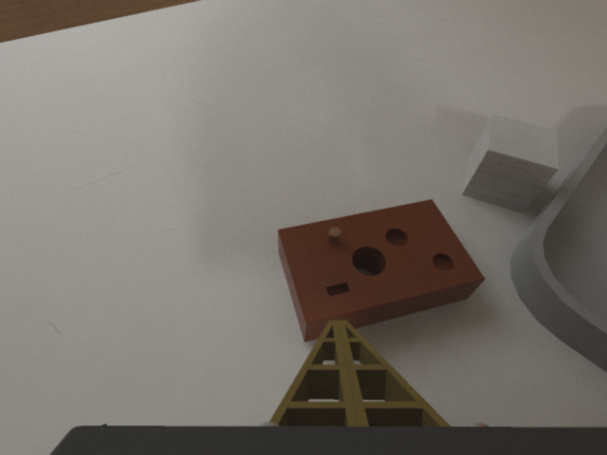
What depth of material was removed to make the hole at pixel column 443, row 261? 5 millimeters
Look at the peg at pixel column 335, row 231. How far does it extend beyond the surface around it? 7 millimeters
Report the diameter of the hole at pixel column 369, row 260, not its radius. 18 millimeters
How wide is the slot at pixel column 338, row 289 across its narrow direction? 5 millimeters
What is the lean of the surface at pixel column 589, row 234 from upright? 90 deg
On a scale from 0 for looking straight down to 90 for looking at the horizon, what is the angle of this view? 38 deg
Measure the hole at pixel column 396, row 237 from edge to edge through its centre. 13 millimeters
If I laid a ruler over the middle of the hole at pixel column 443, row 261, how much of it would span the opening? 11 millimeters
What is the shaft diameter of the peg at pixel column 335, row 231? 6 millimeters
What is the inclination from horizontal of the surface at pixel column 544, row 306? 90 deg
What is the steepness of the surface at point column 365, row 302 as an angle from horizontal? 1 deg
